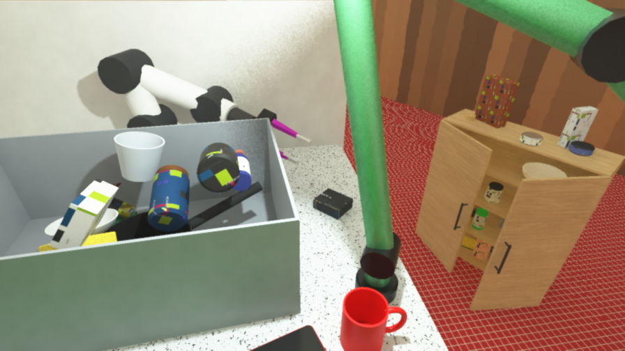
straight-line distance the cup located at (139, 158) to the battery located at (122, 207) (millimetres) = 177
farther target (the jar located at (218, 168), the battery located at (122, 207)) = battery
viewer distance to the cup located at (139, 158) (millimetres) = 658
